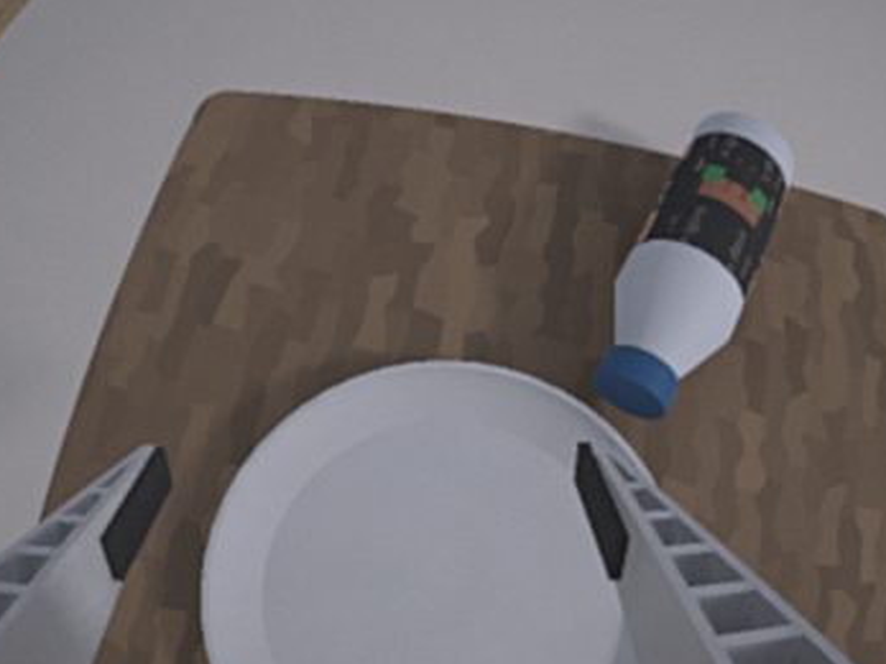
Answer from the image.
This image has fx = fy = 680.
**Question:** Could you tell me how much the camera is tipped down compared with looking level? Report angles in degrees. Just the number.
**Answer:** 66

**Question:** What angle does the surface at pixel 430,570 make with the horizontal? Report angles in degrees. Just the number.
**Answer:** 0

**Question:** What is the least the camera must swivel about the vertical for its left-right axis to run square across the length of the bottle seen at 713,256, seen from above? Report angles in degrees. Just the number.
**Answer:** 31

